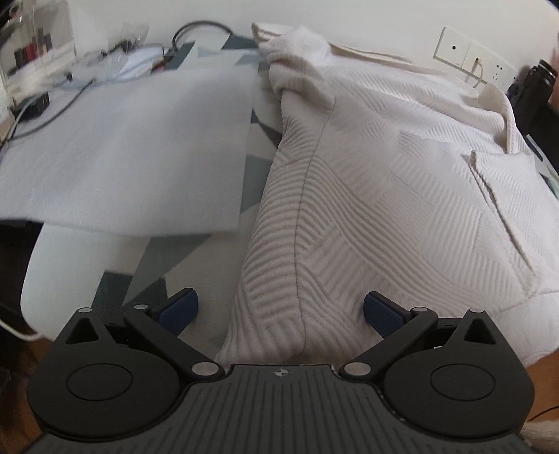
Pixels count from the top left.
In the depth comparison of the surface at (317, 55) and the surface at (129, 190), the closer one is the surface at (129, 190).
Relative to the camera, the surface at (181, 28) sits at a depth of 41.0 centimetres.
The distance between the lens and the surface at (458, 198) is 20.9 centimetres.
Comparing how far the surface at (375, 190) and the surface at (100, 48) are from the camera, the farther is the surface at (100, 48).
From the viewpoint of this photo, the surface at (84, 198) is 17.7 centimetres away.
